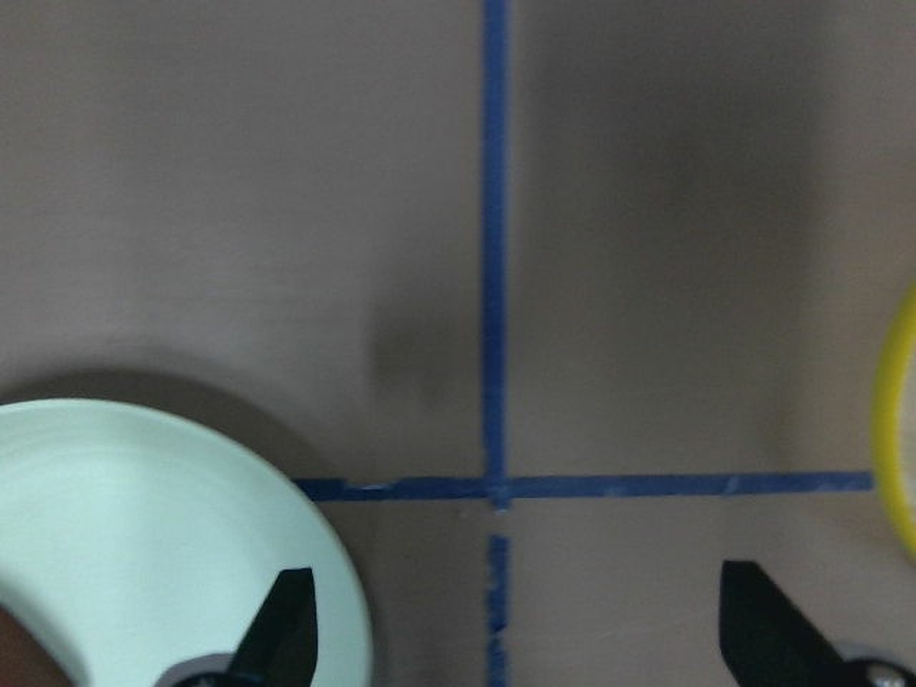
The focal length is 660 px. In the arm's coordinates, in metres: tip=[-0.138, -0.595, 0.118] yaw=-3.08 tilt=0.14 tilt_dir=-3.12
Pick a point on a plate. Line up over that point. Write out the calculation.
Plate: pixel (150, 533)
Spot straight below the gripper: (453, 447)
Gap right in the picture ≈ -0.123 m
Gap up in the picture ≈ -0.027 m
Picture right, in the arm's axes = (cos(yaw), sin(yaw)) = (cos(-3.08), sin(-3.08)) = (-0.998, -0.062)
Picture up, in the arm's axes = (-sin(yaw), cos(yaw)) = (0.062, -0.998)
Move = gap right * picture right + gap up * picture up = -0.123 * (-0.998, -0.062) + (-0.027) * (0.062, -0.998) = (0.121, 0.035) m
Goal = tip + move = (-0.138, -0.595) + (0.121, 0.035) = (-0.017, -0.560) m
Distance to move = sqrt(0.121^2 + 0.035^2) = 0.126 m
Lined up before moving (within 0.02 m)? 0.126 >= 0.02, so no
